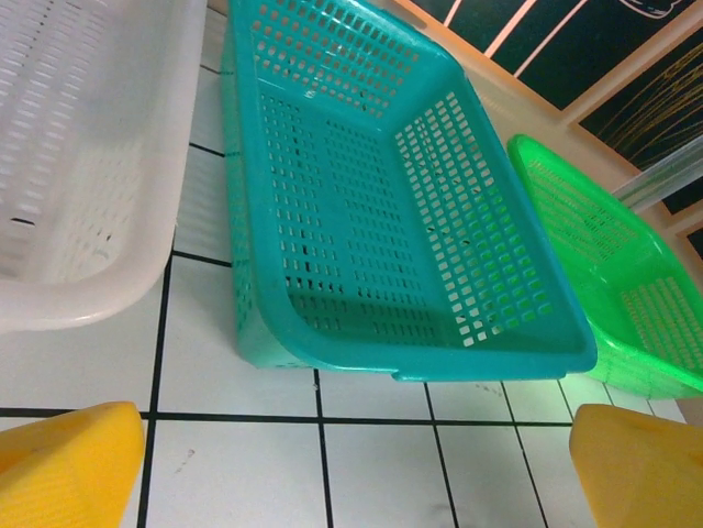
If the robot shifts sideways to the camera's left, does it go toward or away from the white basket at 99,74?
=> toward
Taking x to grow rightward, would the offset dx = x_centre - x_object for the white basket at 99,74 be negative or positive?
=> positive
